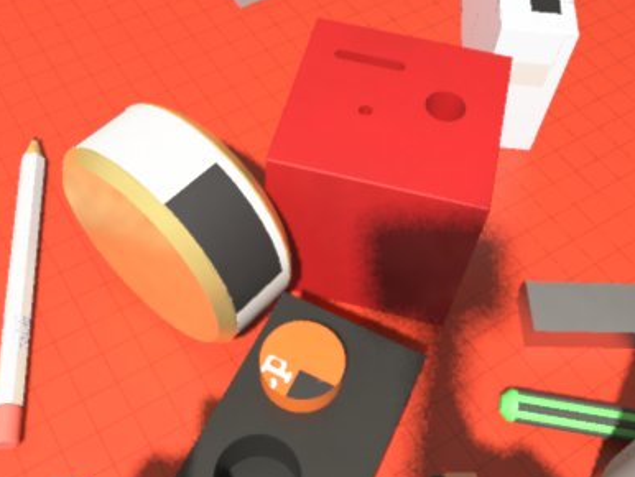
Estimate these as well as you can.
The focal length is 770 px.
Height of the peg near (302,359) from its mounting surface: 1.0 cm
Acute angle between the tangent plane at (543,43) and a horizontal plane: 90°
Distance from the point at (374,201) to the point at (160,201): 6.7 cm
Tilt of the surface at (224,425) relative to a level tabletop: 0°
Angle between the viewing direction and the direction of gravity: 33°
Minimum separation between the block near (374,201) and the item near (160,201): 0.4 cm
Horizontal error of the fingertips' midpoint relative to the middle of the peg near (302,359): 5.6 cm
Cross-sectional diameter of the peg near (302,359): 2.5 cm
